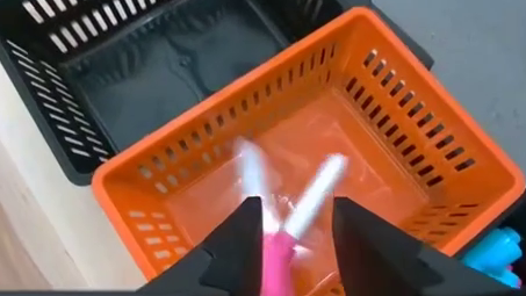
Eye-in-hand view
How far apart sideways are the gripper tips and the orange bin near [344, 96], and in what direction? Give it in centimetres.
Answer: right by 3.9 centimetres
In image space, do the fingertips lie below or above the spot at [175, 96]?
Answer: below
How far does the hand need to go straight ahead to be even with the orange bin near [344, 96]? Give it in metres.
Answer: around 0.126 metres
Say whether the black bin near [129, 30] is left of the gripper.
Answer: yes
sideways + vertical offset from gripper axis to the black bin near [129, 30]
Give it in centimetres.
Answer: left by 9.5 centimetres, then up by 3.9 centimetres
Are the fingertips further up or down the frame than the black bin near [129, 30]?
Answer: down
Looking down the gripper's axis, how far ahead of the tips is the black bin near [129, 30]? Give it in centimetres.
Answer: around 15.3 centimetres
